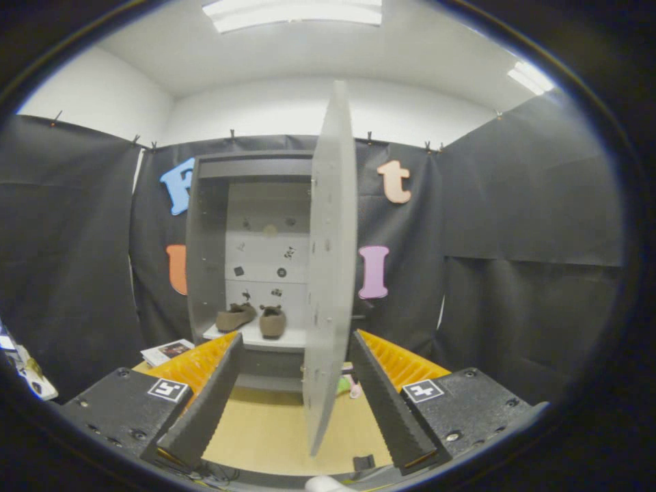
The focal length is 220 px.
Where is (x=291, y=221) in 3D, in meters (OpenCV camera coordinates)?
(-0.139, -0.108, 0.836)

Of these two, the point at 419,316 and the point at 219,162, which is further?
the point at 419,316

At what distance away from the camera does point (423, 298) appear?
43.97 inches

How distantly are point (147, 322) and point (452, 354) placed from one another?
174.8cm

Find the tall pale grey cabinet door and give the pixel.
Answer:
(333, 260)

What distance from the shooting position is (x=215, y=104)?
1360 mm

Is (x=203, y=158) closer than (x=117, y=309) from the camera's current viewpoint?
Yes

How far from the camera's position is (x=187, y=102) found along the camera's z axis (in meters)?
1.336

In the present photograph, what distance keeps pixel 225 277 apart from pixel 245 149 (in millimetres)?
805

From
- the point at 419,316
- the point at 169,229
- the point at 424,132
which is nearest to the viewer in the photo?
the point at 169,229

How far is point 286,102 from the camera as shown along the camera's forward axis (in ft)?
4.601

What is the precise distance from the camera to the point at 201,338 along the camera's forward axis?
21.65 inches

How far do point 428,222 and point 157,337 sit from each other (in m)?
1.745

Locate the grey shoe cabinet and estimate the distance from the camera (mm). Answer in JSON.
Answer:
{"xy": [208, 239], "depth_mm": 651}

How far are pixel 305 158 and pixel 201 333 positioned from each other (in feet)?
2.252

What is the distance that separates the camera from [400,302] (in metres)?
1.115

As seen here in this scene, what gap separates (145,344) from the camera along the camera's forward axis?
842 mm

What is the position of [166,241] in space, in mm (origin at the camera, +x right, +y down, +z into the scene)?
(-869, -32, 961)

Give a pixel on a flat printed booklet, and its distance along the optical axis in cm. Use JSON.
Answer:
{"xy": [168, 351], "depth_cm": 64.3}

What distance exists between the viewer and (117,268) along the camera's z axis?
30.23 inches
